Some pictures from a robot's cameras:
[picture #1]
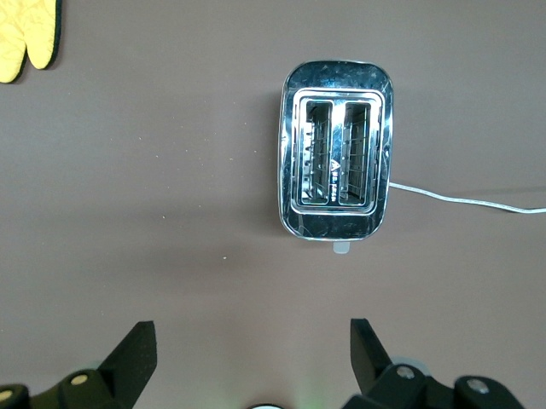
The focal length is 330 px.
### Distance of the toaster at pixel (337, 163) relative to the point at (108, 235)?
A string stretched from the point at (108, 235) to the toaster at pixel (337, 163) would measure 0.47 m.

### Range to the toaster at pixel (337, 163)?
The z-distance from the camera to the toaster at pixel (337, 163) is 0.46 m.

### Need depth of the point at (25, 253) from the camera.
By my estimate, the point at (25, 253) is 0.66 m from the camera.

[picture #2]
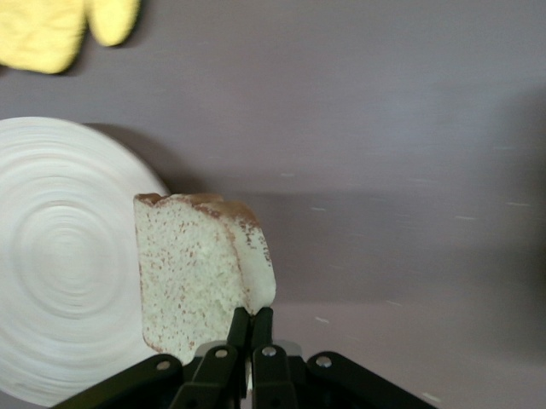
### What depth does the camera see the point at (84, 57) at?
Looking through the camera, the point at (84, 57) is about 0.33 m away.

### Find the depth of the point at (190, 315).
The picture puts the point at (190, 315) at a depth of 0.19 m.

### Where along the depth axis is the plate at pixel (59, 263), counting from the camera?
The depth of the plate at pixel (59, 263) is 0.36 m.

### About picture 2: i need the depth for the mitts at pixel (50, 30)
The camera is separated from the mitts at pixel (50, 30) by 0.31 m.

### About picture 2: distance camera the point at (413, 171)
The distance from the camera to the point at (413, 171) comes out to 0.31 m.

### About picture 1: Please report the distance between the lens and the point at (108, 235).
By my estimate, the point at (108, 235) is 0.65 m from the camera.

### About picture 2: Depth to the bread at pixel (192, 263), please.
The distance between the lens and the bread at pixel (192, 263) is 0.18 m.

